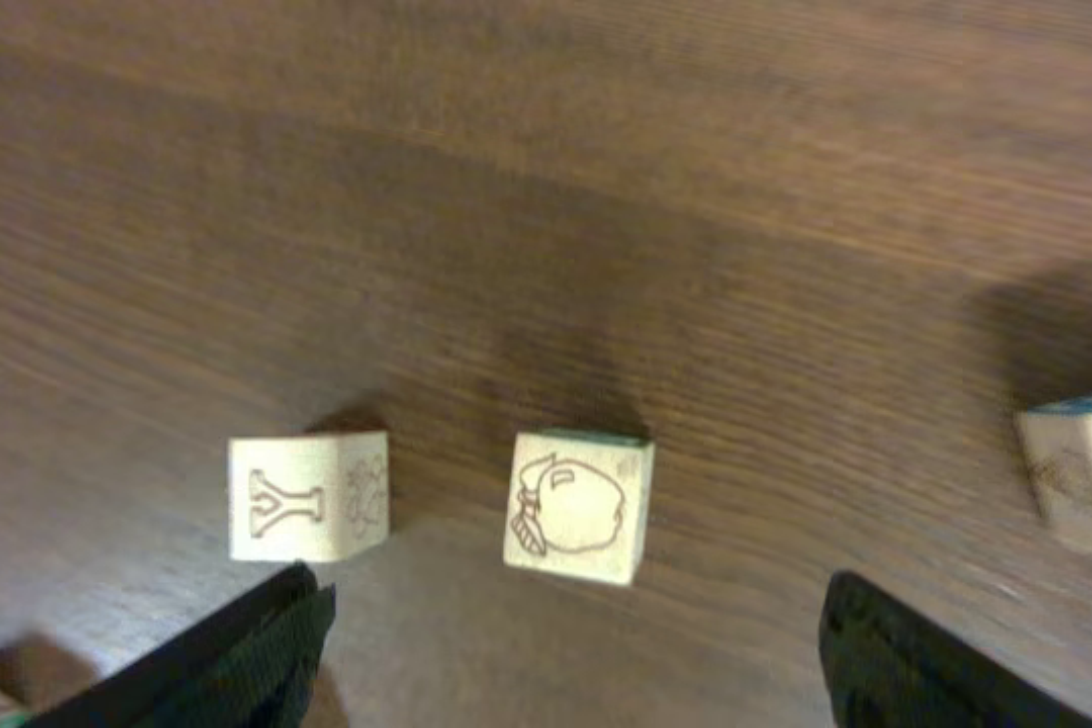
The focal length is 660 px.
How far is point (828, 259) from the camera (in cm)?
16.7
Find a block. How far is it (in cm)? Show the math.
Pixel: (581, 472)
Edges: (569, 574), (587, 434)
Size in pixels = sqrt((587 - 569)^2 + (574 - 434)^2) = 141 px
Physical size: about 3.1 cm
Depth = focal length * physical size / size in pixels = 660 * 3.1 / 141 = 14.5 cm
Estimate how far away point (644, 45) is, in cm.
18.0
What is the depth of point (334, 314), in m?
0.195
